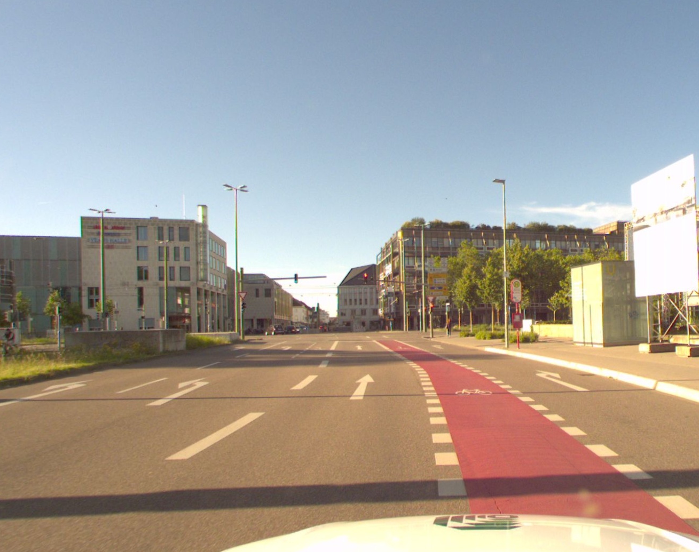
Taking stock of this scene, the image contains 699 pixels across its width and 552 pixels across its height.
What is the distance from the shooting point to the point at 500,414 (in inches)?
312

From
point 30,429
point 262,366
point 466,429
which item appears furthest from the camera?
point 262,366

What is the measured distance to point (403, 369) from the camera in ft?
53.1

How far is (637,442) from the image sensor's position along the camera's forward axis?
5.59 metres

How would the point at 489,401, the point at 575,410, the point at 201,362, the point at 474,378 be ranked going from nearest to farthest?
the point at 575,410 → the point at 489,401 → the point at 474,378 → the point at 201,362

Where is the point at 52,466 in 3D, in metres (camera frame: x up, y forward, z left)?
(-2.02, 6.21, 3.01)

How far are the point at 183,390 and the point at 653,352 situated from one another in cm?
1618

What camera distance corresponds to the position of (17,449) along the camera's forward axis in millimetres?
7205

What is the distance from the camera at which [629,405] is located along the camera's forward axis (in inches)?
318

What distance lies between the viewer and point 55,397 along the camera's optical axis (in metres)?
12.0

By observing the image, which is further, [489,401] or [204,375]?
[204,375]

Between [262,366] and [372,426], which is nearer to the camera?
[372,426]

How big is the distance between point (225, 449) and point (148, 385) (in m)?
7.95

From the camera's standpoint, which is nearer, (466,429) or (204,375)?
(466,429)

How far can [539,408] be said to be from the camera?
8248 millimetres

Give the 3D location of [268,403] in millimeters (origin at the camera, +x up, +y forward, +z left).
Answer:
(-2374, 10132, 1394)

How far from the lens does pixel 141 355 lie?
22864 millimetres

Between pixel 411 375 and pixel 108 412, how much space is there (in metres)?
7.49

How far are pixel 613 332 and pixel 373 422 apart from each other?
1937 centimetres

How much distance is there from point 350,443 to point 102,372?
13316mm

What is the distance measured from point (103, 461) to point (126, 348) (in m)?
20.2

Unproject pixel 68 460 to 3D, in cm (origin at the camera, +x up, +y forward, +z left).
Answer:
(-204, 646, 299)

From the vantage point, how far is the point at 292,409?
919cm
